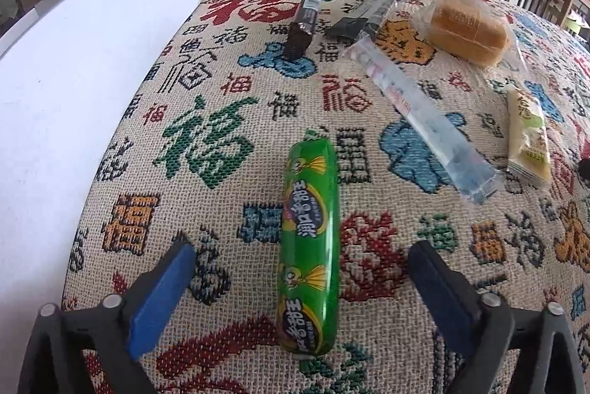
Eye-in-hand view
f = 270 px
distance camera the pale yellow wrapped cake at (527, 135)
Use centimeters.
The depth of the pale yellow wrapped cake at (527, 135) is 13.1cm.
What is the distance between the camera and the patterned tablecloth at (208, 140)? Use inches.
Looking through the camera, the patterned tablecloth at (208, 140) is about 5.9in away.
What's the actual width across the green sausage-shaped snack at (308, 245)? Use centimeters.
Side to side, the width of the green sausage-shaped snack at (308, 245) is about 2.3cm.
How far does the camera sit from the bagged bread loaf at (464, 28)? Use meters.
The z-distance from the camera to the bagged bread loaf at (464, 28) is 0.172m.
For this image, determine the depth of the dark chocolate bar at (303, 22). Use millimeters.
In camera coordinates, the dark chocolate bar at (303, 22) has a depth of 188mm.
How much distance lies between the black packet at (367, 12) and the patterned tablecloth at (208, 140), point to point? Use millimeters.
The segment joining the black packet at (367, 12) and the patterned tablecloth at (208, 140) has a length of 191mm.
